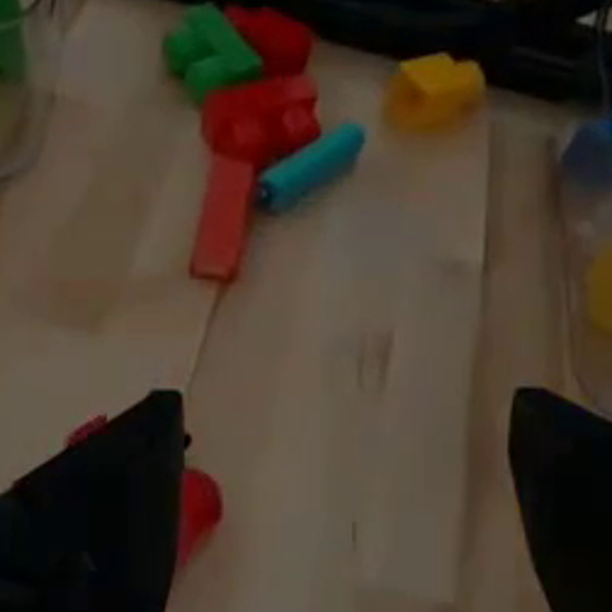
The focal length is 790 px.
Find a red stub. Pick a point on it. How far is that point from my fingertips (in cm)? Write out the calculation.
Where the fingertips would meet: pixel (360, 433), depth ~ 11.0 cm
Red stub: pixel (258, 117), depth ~ 44.5 cm
Ahead = object depth - fingertip depth = 44.5 - 11.0 = 33.5 cm
Right of the fingertips ~ -2.6 cm
Down from the fingertips ~ -12.0 cm
Distance = sqrt(ahead**2 + right**2 + down**2) = sqrt(33.5**2 + (-2.6)**2 + (-12.0)**2) = 35.7 cm
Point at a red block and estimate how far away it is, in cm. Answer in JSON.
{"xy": [229, 180], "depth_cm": 43.0}
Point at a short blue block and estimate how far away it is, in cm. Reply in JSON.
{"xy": [316, 166], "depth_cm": 44.0}
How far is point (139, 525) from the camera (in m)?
0.082
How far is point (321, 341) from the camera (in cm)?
39.7
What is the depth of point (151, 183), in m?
0.438
